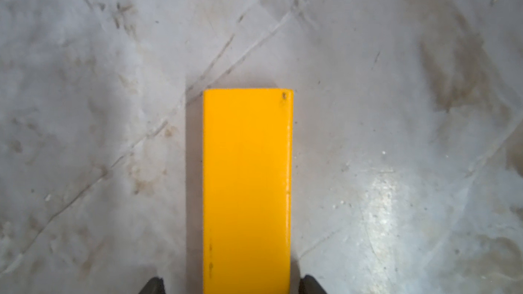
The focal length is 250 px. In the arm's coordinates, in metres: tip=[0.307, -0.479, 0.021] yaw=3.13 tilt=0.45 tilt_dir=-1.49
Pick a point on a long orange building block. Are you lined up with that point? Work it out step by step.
Long orange building block: at (247, 205)
Spot straight below the gripper: (233, 288)
Gap right in the image ≈ 0.006 m
Gap up in the image ≈ 0.033 m
Image right, in the arm's axes = (cos(yaw), sin(yaw)) = (cos(3.13), sin(3.13)) = (-1.000, 0.012)
Image up, in the arm's axes = (-sin(yaw), cos(yaw)) = (-0.012, -1.000)
Move = gap right × image right + gap up × image up = 0.006 × (-1.000, 0.012) + 0.033 × (-0.012, -1.000) = (-0.006, -0.033) m
New position = tip + move = (0.307, -0.479) + (-0.006, -0.033) = (0.301, -0.512) m
Distance to move = √((-0.006)² + (-0.033)²) = 0.034 m
Lined up (within 0.02 m)? 0.034 ≥ 0.02, so no
